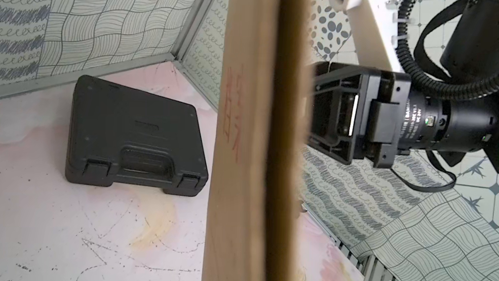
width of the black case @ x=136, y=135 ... 228 mm.
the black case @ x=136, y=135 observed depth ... 574 mm.
